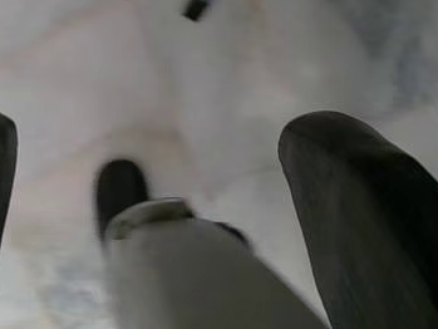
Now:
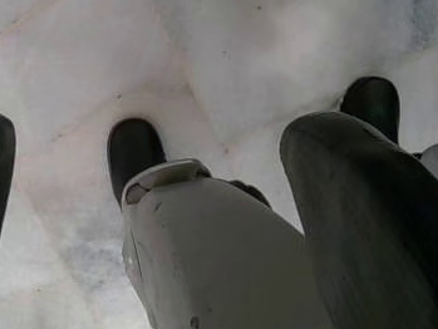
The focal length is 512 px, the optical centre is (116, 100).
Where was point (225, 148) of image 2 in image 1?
[210, 195]
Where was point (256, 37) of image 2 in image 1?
[245, 87]
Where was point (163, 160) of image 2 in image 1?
[150, 199]
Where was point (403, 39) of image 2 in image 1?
[386, 99]
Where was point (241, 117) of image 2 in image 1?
[227, 165]
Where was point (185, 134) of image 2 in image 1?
[170, 179]
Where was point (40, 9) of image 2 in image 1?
[37, 46]
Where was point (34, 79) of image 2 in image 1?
[25, 115]
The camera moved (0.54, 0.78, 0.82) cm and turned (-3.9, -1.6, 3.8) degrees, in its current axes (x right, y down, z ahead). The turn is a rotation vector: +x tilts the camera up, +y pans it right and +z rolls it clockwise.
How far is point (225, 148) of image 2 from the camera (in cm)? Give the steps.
Same point in image 1: (210, 195)
Lens distortion: small
Without the rotation = (210, 195) rotated by (3.9, 1.6, -3.8) degrees = (229, 153)
Parallax in y = 153 - 148 = 5 px, too small to triangulate
Estimated depth ~ 65.1 cm
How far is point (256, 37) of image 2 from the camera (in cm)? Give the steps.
Same point in image 1: (245, 87)
Lens distortion: small
Without the rotation = (245, 87) rotated by (3.9, 1.6, -3.8) degrees = (259, 43)
Parallax in y = 43 - 37 = 6 px, too small to triangulate
Estimated depth ~ 63.8 cm
